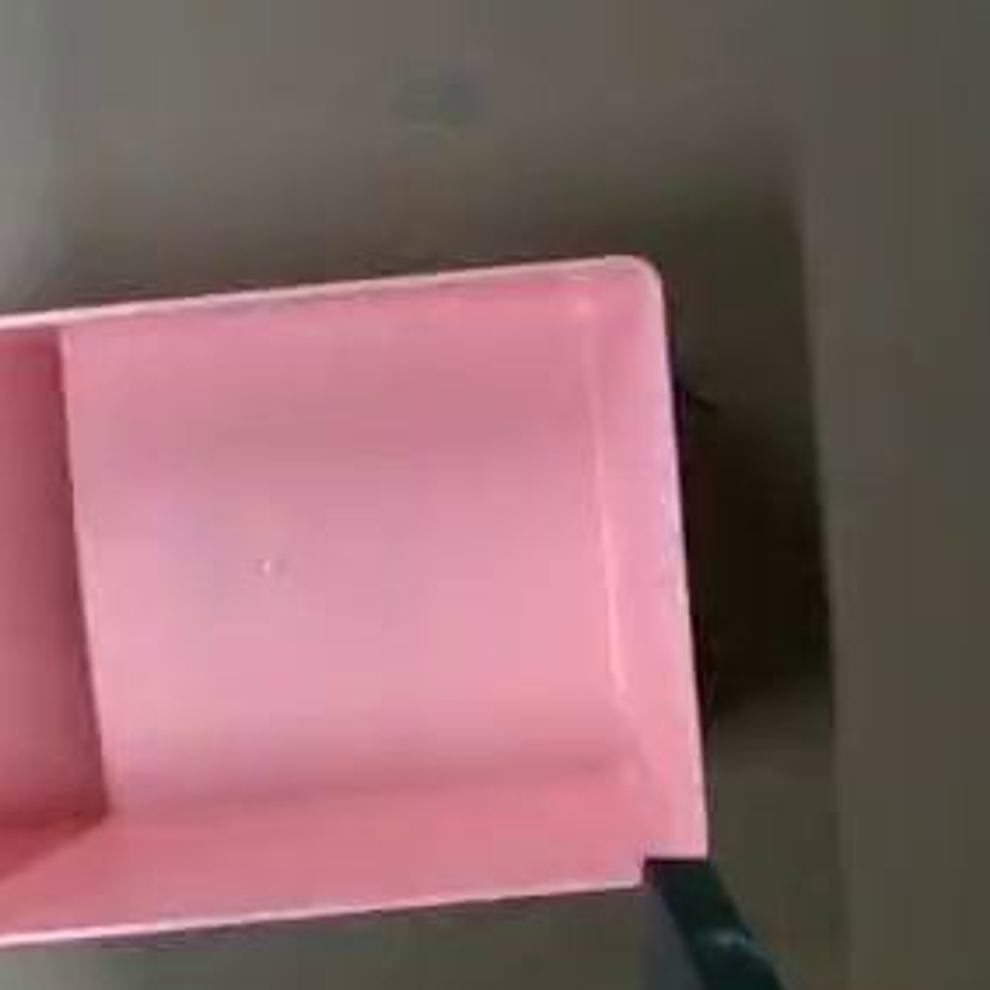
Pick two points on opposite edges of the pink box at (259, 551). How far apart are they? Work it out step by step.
Actual size ~ 25.7 cm
Edge pixels: (235, 294), (294, 914)
Size in the image = sqrt((294 - 235)**2 + (914 - 294)**2) = 623 px
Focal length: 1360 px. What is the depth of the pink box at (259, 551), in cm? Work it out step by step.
Distance from the camera = focal length * actual size / size in the image = 1360 * 25.7 / 623 = 56.1 cm
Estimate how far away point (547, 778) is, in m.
0.606
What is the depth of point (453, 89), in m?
0.596
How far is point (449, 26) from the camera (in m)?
0.594
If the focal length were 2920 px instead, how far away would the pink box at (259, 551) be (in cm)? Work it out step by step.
Distance from the camera = focal length * actual size / size in the image = 2920 * 25.7 / 623 = 120.5 cm
